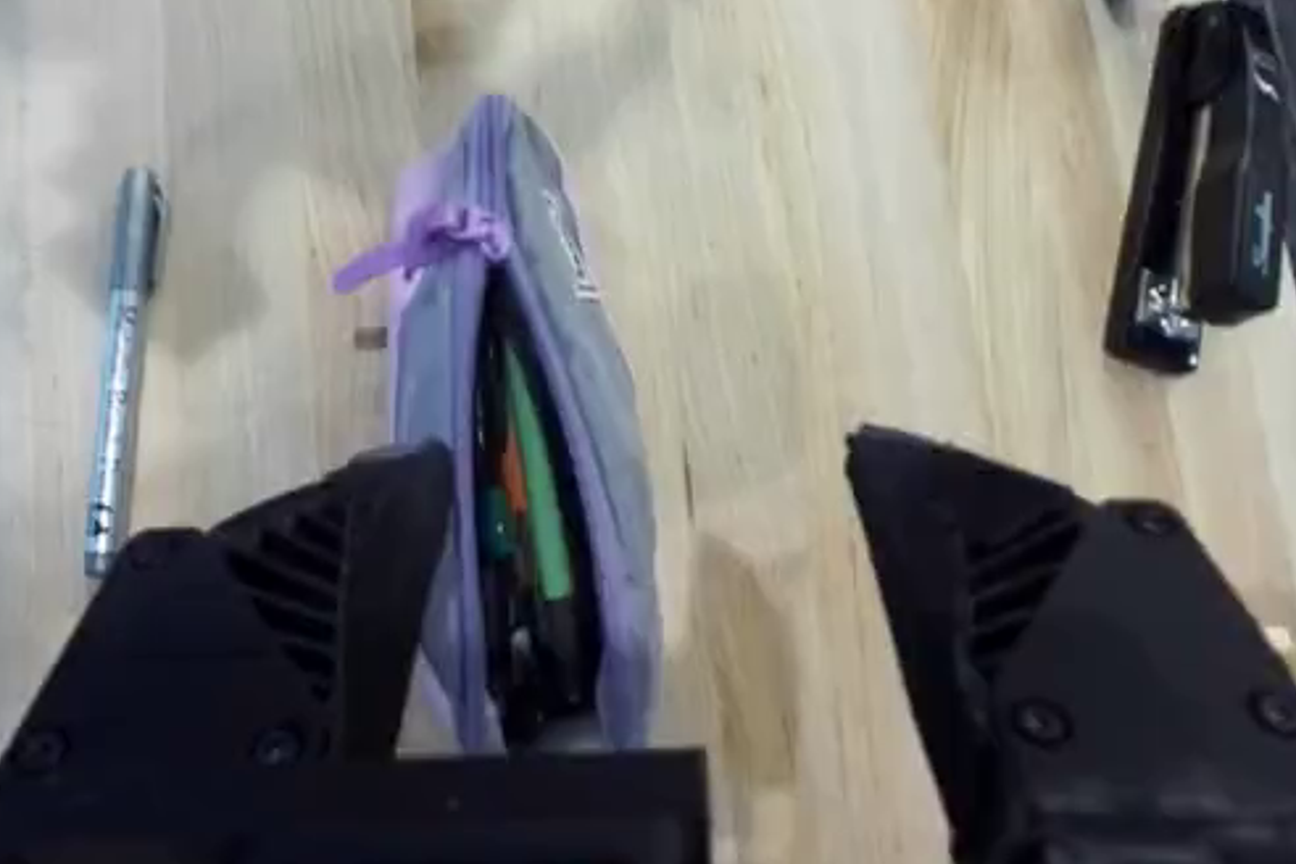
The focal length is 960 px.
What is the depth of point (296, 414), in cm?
34.7
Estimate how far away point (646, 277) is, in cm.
38.8
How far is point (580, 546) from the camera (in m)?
0.308
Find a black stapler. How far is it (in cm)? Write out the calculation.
Pixel: (1202, 177)
Edges: (1182, 371), (1243, 5)
Apparent size = sqrt((1243 - 1182)^2 + (371 - 5)^2) = 371 px
Physical size ≈ 17.1 cm
Distance = focal length * physical size / apparent size = 960 * 17.1 / 371 = 44.2 cm
